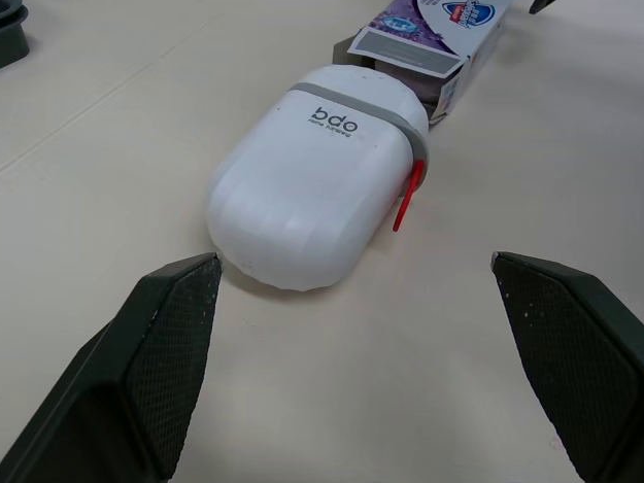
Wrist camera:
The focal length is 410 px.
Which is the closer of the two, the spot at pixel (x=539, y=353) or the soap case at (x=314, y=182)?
The spot at pixel (x=539, y=353)

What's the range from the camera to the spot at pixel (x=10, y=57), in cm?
24.8 cm

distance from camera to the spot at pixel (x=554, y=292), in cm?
7.6 cm

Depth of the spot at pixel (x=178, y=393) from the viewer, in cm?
7.3 cm

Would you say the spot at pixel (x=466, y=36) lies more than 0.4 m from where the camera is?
Nope

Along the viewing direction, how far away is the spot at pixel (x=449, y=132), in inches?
9.1 in

